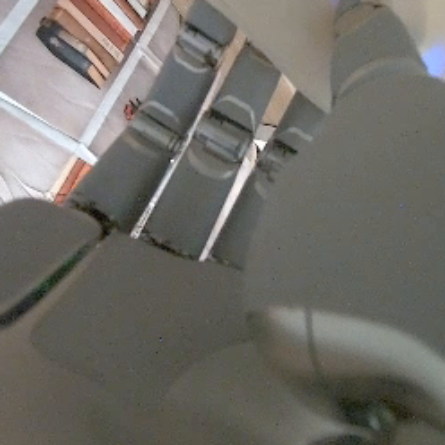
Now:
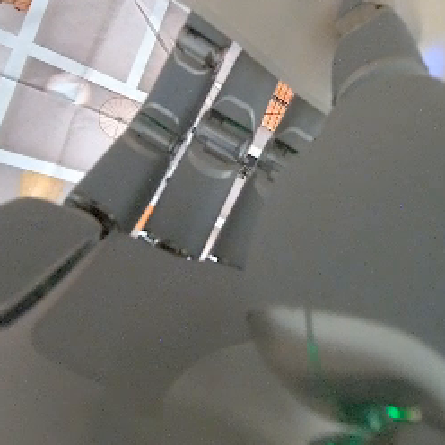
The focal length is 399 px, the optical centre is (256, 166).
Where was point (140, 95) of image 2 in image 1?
out of view
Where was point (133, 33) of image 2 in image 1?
out of view
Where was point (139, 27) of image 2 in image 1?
out of view
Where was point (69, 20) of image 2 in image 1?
out of view
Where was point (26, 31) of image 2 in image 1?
out of view
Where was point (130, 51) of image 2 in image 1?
out of view
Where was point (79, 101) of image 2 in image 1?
out of view
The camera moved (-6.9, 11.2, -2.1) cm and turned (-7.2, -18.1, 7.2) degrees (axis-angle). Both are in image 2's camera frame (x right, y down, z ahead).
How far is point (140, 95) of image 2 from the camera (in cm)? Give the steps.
Same point in image 1: out of view, so can't triangulate
Estimated depth: about 62.4 cm
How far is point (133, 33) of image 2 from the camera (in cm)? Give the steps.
Same point in image 1: out of view, so can't triangulate
Estimated depth: about 60.1 cm
